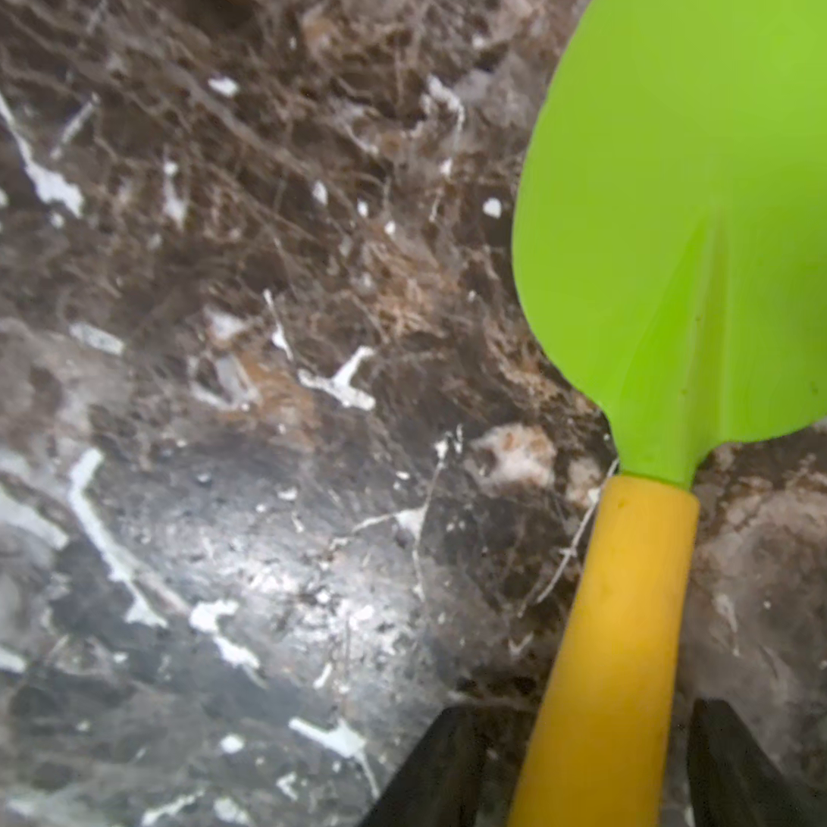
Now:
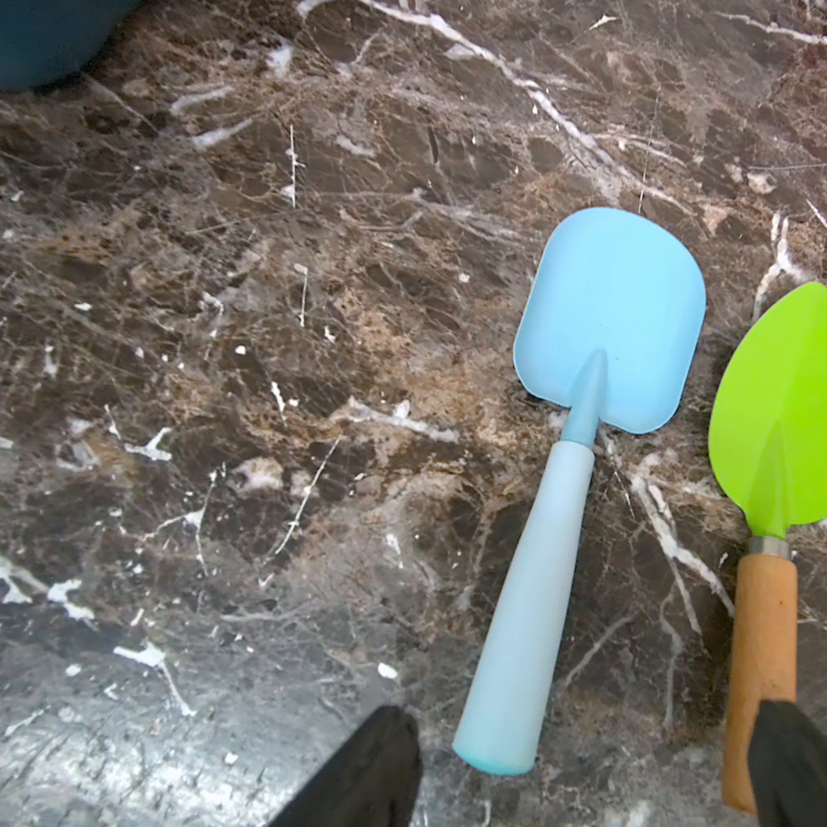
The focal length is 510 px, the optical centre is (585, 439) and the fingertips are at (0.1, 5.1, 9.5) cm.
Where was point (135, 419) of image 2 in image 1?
[314, 325]
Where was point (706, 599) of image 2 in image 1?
out of view
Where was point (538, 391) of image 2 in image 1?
out of view
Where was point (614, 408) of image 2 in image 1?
out of view
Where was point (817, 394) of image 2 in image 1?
out of view
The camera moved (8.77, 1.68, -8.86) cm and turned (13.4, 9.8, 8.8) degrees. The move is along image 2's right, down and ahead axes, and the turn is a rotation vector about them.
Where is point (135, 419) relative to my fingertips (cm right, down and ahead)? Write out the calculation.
Same point in image 1: (314, 325)
Lens distortion: small
With the camera's turn undone = (314, 325) rotated by (-13.4, -9.8, -8.8) degrees = (189, 494)
Disparity in y = 494 - 419 = 75 px
Pixels from centre = 494 - 439 = 55 px
Depth = (focal length * move down - pixels from centre * move ahead) / disparity = (510 * 1.68 - 55 * (-8.86)) / 75 = (856.8 - (-487.3)) / 75 = 1344.1 / 75 = 17.9 cm
Right of the camera = (x - centre x) * depth / focal length = (135 - 585) * 17.9 / 510 = -15.8 cm
Down from the camera = (y - centre y) * depth / focal length = (419 - 439) * 17.9 / 510 = -0.7 cm
From the fingertips = (right, down, depth) - fingertips = (-15.8, -0.7, 17.9) - (0.1, 5.1, 9.5) = (-15.9, -5.8, 8.4) cm
Is that point where the fingertips would close? no
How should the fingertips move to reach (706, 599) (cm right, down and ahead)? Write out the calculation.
Same point in image 1: out of view, so can't triangulate
Estimated depth: about 20.9 cm
Right of the camera: about 5.0 cm
Down from the camera: about 6.1 cm
From the fingertips = (right, down, depth) - fingertips = (5.0, 6.1, 20.9) - (0.1, 5.1, 9.5) = (4.9, 1.0, 11.4) cm
Is that point where the fingertips would close? no
